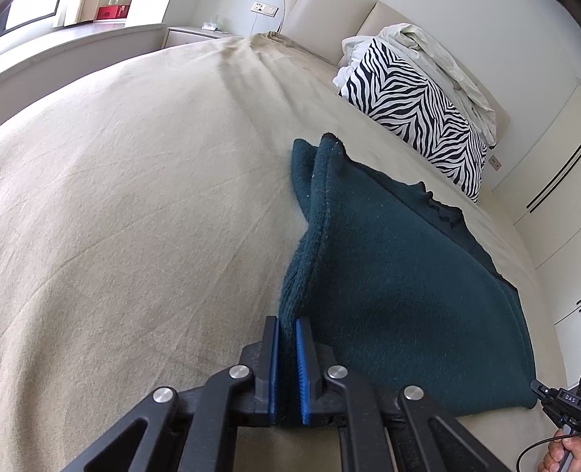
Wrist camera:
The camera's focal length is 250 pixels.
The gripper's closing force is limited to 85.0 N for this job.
Tell me how far into the scene the surface at (246, 177) sits, measured from the camera. Answer in mm. About 182 millimetres
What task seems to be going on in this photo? A robot seems to be folding or spreading out a piece of clothing on a bed.
Determine the distance from the bed sheet located at (121, 205) to the dark teal knitted garment located at (398, 286). Answer in mm. About 198 millimetres
what depth is the bed sheet located at (121, 205) at
Answer in mm. About 117 millimetres
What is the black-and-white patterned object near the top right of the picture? It looks like a pillow with a zebra-like striped print.
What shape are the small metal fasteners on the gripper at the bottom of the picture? Round
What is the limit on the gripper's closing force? 85.0 N
